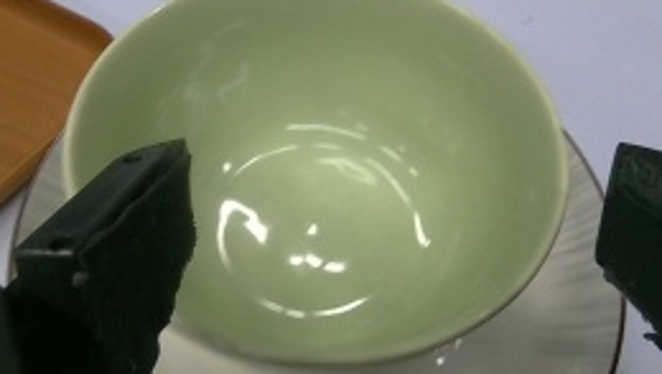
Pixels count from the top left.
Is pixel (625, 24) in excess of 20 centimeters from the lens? Yep
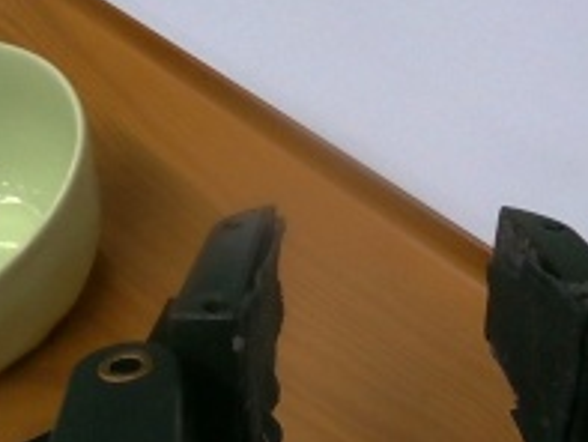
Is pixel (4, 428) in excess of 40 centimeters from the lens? Nope
